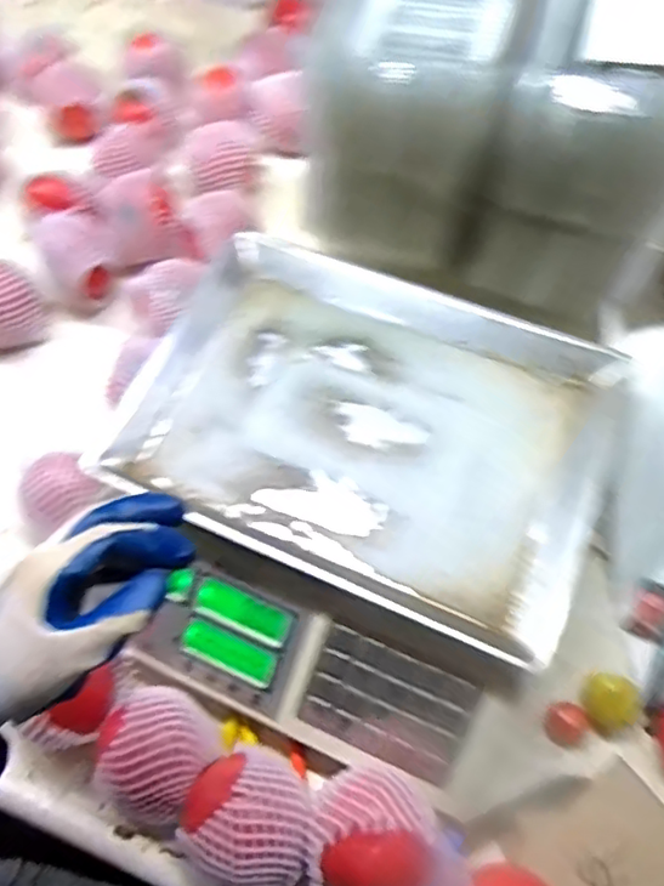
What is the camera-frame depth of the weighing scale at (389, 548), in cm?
55.5
